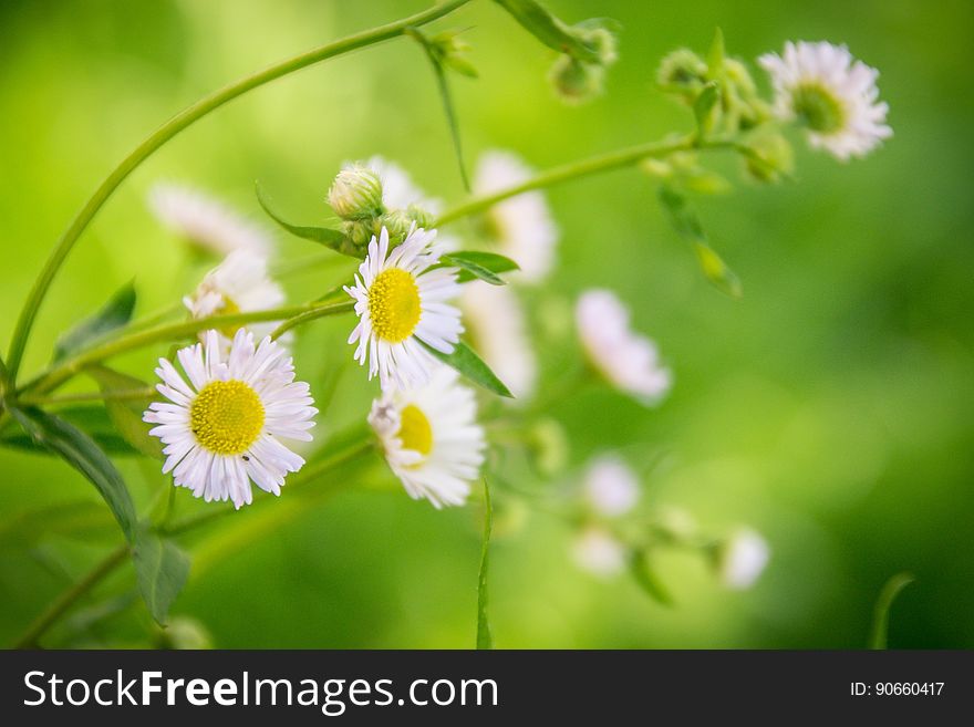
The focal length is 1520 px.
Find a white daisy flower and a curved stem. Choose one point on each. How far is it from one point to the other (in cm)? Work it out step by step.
White daisy flower: pixel (231, 417), depth ≈ 15.5 cm
Curved stem: pixel (174, 333), depth ≈ 15.9 cm
Difference across the image ≈ 1.1 cm
Depth difference = 15.9 − 15.5 = 0.4 cm
Total distance = √(difference across the image² + depth difference²) = √(1.1² + 0.4²) = 1.2 cm
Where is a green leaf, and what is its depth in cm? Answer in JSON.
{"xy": [482, 575], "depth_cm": 15.7}
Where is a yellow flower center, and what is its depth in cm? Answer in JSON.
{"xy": [226, 417], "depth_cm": 15.5}
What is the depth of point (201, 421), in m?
0.155
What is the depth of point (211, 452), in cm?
15.4
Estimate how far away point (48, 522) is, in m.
0.186
